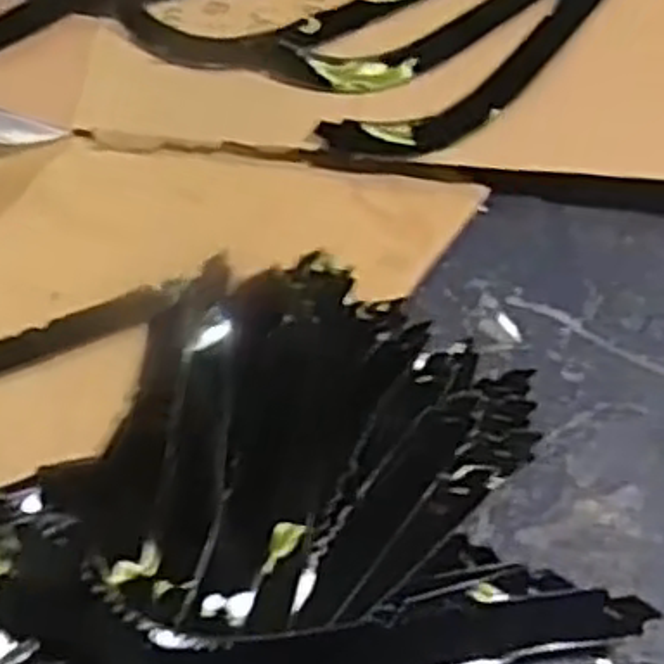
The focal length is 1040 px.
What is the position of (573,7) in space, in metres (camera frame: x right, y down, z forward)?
(0.113, -0.154, 0.506)

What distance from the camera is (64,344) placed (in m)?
0.431

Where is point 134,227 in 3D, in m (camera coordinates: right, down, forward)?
(-0.090, -0.047, 0.462)

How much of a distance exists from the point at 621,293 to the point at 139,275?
0.210 m

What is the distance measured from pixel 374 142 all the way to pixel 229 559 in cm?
23.2

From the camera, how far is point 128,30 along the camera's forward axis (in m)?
0.511

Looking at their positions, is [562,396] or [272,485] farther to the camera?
[562,396]

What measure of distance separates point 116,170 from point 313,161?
0.093 meters

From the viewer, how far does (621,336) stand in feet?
1.490

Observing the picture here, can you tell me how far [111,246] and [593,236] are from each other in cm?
21.8

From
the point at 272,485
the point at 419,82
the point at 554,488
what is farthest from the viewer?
the point at 419,82

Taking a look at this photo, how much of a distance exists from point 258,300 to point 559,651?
0.563ft

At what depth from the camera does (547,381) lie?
0.438m

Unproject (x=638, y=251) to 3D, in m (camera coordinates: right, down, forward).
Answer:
(0.135, -0.037, 0.483)

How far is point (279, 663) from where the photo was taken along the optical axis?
33.0 centimetres

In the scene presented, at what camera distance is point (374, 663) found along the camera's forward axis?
0.345m

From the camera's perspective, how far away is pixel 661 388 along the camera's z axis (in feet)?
1.445

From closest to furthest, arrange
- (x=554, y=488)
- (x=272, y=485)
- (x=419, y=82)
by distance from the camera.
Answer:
1. (x=272, y=485)
2. (x=554, y=488)
3. (x=419, y=82)

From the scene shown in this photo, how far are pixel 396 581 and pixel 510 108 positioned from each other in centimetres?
24.0

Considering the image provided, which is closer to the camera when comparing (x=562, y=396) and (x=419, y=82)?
(x=562, y=396)

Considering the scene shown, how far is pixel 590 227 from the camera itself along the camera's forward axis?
1.611ft

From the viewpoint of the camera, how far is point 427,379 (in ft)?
1.311

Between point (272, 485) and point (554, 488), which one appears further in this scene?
point (554, 488)
